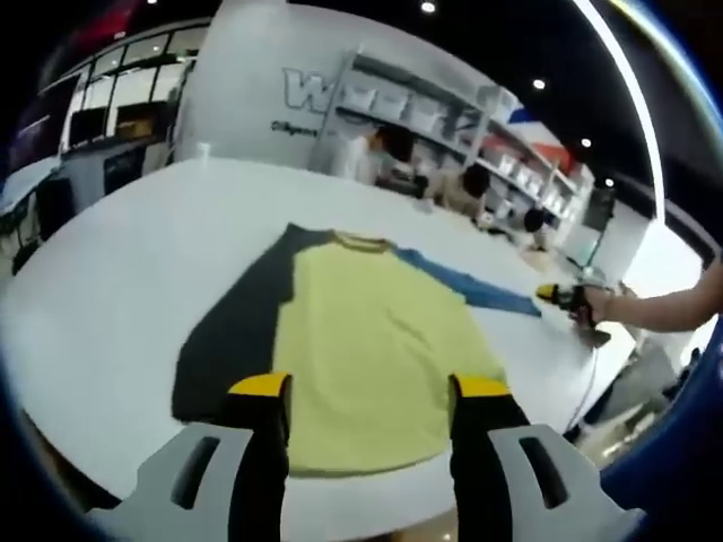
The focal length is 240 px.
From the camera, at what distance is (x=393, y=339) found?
295mm

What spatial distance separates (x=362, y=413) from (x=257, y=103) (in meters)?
2.86

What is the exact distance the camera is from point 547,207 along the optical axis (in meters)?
2.92

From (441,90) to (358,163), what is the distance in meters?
1.57

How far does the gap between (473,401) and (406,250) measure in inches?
18.36

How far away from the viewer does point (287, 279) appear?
12.44 inches

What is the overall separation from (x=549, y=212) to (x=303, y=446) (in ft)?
14.95

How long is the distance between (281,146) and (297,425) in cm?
280.8

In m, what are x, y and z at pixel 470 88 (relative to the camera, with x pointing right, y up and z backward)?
(1.371, 2.426, -2.283)

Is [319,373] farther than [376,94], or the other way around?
[376,94]

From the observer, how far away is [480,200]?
67.29 inches

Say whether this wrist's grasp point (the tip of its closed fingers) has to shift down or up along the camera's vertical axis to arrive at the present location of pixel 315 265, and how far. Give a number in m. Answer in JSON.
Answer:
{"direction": "up", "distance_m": 0.059}

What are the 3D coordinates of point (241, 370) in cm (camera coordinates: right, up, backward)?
(-11.6, -9.2, -18.6)

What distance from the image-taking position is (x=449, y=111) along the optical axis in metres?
2.47

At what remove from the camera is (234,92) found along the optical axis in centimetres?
170.2

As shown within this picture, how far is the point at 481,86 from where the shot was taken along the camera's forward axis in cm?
226.8

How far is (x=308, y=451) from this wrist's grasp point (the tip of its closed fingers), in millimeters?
105

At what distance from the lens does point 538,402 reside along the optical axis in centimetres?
24.9

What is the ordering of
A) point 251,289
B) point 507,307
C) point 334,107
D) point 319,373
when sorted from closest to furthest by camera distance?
point 319,373 < point 251,289 < point 507,307 < point 334,107

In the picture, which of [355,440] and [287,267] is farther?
[287,267]

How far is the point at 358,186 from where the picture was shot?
106.6 cm

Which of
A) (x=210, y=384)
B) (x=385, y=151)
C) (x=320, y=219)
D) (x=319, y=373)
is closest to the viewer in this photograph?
(x=210, y=384)

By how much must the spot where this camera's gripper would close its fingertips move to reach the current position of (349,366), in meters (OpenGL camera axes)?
(-0.016, -0.050, -0.115)

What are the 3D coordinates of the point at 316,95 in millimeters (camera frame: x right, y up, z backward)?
(-560, 1949, -2102)

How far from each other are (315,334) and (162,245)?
0.30 meters

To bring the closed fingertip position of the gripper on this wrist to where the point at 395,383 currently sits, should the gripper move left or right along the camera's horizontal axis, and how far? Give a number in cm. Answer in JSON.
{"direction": "right", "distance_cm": 3.3}

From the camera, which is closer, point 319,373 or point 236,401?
point 236,401
